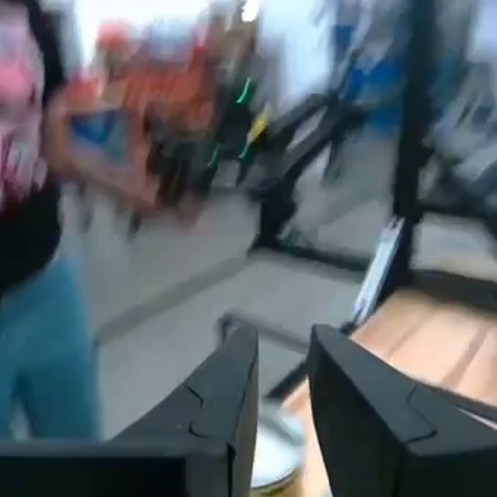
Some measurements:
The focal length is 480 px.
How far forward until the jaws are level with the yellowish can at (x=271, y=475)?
9.7 cm
